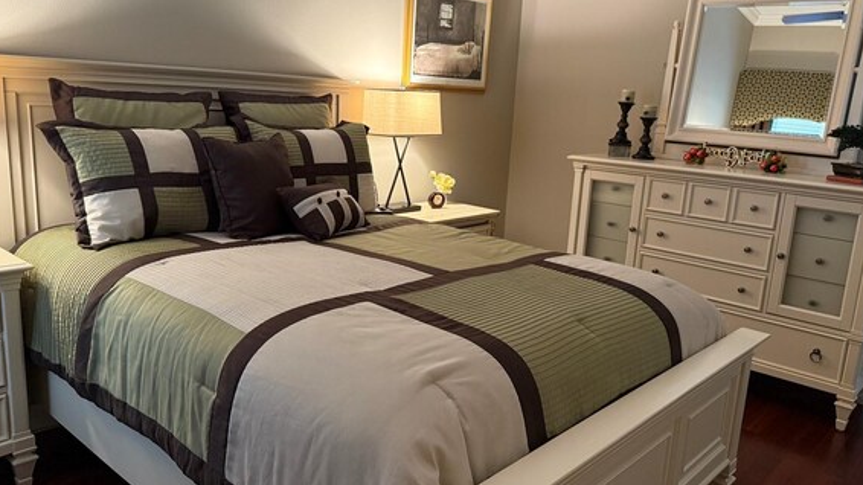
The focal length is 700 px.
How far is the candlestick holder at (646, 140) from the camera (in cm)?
369.3
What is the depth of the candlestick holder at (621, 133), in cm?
377.3
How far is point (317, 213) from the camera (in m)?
2.463
